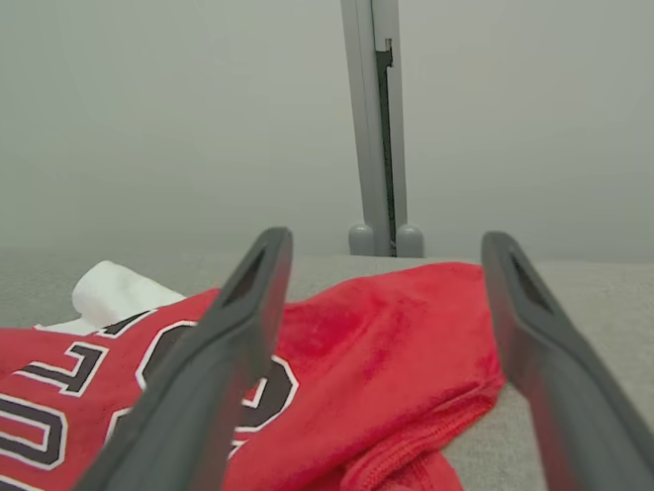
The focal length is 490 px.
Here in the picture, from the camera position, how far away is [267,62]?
0.624 meters

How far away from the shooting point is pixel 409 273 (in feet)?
1.132

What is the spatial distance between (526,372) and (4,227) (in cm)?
102.7

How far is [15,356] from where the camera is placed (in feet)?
0.866

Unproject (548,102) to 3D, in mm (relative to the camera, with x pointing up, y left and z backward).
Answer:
(172, -264, -542)

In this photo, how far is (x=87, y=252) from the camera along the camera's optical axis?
512 mm

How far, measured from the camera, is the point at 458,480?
0.216 m

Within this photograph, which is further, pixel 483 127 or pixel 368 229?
pixel 368 229

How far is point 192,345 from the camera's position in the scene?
0.079 m

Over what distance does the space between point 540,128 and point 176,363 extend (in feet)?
1.915

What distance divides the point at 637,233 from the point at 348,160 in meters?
0.396

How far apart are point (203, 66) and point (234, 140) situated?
0.103 m

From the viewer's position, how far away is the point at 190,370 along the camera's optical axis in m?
0.074

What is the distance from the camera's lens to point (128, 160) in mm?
764

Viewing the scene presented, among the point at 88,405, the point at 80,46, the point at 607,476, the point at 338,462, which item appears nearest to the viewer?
the point at 607,476

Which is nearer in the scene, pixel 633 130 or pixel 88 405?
pixel 88 405

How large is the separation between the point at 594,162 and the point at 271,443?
1.729ft

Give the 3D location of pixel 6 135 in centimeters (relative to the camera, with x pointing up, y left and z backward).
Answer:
(17.4, 49.8, -80.8)

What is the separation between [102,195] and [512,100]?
0.639m

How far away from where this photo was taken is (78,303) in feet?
1.162

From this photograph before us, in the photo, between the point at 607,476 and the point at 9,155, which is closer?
the point at 607,476

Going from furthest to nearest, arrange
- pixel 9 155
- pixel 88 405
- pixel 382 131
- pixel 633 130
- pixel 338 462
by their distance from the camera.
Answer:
pixel 9 155, pixel 382 131, pixel 633 130, pixel 88 405, pixel 338 462

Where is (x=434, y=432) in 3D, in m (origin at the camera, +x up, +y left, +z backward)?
(-0.091, -0.053, -0.236)
